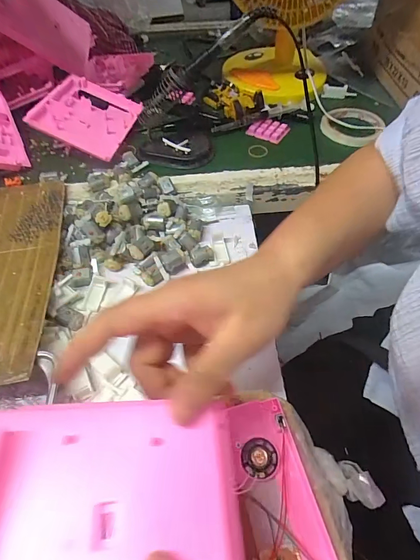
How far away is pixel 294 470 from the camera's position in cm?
26.7

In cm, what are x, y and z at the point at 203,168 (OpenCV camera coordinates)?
(-0.9, -17.1, 53.1)

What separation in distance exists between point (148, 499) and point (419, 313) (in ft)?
0.682

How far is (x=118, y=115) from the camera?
58.0cm

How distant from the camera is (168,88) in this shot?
46.1 cm

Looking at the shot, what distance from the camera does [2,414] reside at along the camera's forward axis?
0.591ft

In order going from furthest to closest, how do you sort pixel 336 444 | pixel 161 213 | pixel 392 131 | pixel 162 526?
pixel 161 213, pixel 336 444, pixel 392 131, pixel 162 526

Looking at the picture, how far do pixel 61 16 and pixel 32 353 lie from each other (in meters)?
0.624

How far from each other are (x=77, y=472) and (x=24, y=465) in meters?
0.026

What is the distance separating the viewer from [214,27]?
0.813 meters

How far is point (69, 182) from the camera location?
0.507 m

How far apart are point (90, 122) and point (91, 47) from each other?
248 mm

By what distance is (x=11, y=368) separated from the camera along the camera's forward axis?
30.9 centimetres

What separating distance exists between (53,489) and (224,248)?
12.49 inches

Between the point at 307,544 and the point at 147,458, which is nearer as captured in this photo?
the point at 147,458

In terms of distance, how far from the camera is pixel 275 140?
55.9 cm

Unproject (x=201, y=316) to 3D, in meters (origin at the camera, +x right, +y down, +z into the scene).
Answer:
(-0.005, 0.021, 0.199)

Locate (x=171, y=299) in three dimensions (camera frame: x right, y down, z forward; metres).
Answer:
(-0.022, 0.011, 0.198)

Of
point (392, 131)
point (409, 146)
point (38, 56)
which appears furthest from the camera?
point (38, 56)

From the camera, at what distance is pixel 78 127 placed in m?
0.537

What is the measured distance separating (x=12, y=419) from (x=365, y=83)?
0.755 m

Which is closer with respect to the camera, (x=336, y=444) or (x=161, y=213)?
(x=336, y=444)

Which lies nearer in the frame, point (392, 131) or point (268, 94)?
point (392, 131)
